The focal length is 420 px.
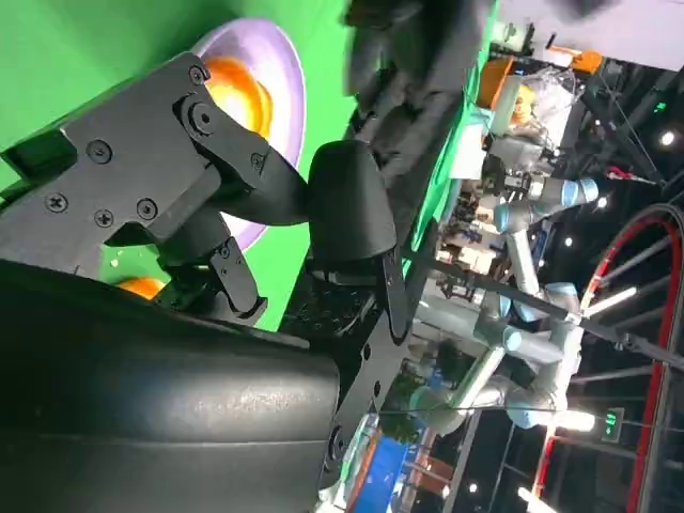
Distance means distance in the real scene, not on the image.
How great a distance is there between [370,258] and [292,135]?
28.2 cm

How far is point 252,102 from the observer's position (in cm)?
28.0

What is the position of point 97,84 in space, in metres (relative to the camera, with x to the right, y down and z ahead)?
(-0.130, -0.094, 0.221)

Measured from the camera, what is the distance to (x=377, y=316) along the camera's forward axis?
11.1 cm

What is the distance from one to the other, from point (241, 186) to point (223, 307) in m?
0.042

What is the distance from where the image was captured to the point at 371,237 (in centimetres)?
11.5

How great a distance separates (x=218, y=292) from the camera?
128 mm

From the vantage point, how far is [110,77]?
227 millimetres

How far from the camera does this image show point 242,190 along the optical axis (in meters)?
0.108

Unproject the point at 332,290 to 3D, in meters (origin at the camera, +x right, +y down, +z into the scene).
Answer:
(-0.003, 0.009, 0.125)

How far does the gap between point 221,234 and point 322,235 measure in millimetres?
32

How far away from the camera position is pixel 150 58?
247 millimetres

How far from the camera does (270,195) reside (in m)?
0.115

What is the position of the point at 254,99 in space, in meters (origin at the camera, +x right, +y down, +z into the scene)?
(-0.059, -0.109, 0.282)

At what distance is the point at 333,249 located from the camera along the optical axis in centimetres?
11.7
